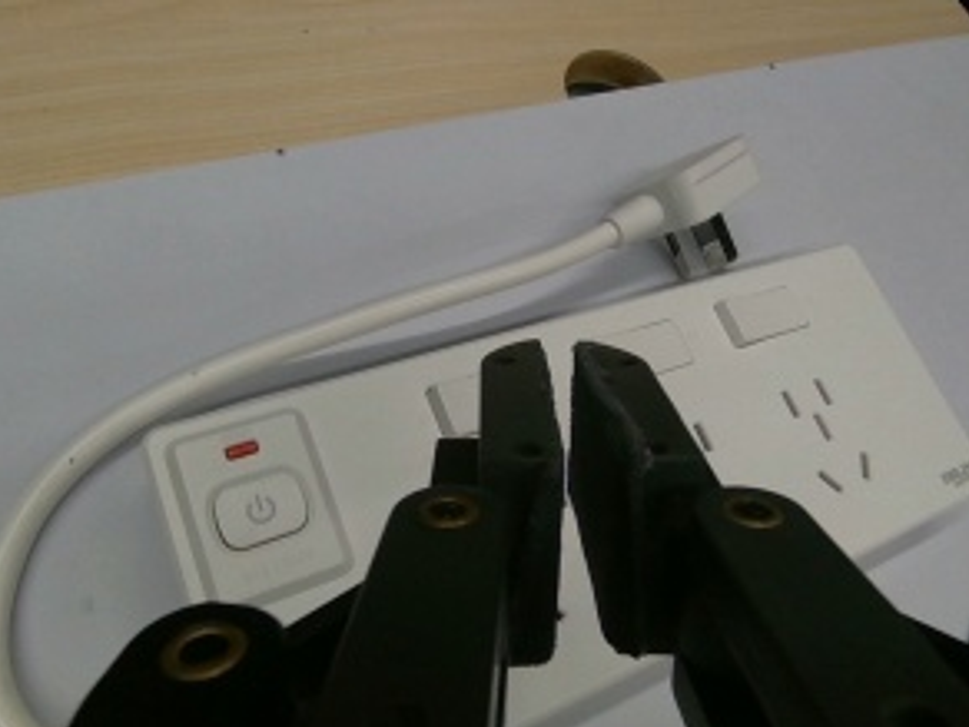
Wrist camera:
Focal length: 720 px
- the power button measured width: 0.017 metres
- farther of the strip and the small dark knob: the small dark knob
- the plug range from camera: 0.207 metres
